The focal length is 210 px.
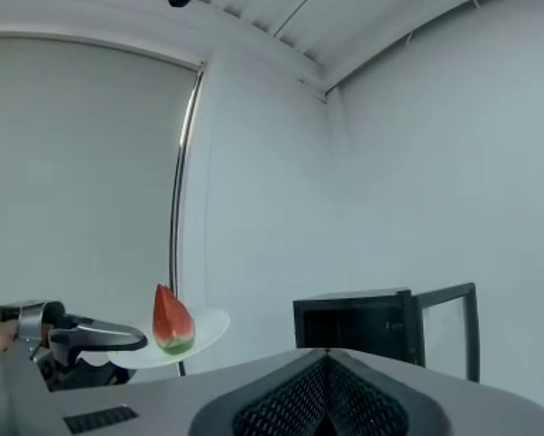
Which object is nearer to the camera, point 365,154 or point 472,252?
point 472,252

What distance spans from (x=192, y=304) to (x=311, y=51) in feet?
6.742

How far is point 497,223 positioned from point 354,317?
2.663 ft

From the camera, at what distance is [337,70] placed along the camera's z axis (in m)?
1.591

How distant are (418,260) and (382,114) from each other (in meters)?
1.011

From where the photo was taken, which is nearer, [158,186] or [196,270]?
[196,270]

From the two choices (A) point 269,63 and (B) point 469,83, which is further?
(A) point 269,63

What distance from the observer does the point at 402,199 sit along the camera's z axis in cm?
109.9

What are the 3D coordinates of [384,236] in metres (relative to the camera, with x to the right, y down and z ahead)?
(0.668, 0.101, 1.167)

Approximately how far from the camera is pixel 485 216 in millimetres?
697

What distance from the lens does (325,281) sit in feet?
4.031

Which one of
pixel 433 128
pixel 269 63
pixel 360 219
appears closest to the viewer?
pixel 433 128

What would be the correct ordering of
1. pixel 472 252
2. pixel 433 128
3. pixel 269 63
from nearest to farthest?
1. pixel 472 252
2. pixel 433 128
3. pixel 269 63

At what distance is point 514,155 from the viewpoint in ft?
1.920

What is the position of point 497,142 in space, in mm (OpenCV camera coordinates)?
(1037, -418, 661)

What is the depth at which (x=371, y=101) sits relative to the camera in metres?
1.386

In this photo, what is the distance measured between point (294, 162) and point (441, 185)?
89.3 centimetres

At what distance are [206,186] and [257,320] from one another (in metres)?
0.692

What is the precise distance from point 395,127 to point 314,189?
0.675 m

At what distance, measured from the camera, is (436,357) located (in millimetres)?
422

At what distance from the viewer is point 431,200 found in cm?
95.4

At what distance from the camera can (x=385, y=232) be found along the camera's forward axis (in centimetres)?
116.2

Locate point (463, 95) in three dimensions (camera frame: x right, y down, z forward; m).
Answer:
(0.987, -0.730, 0.819)
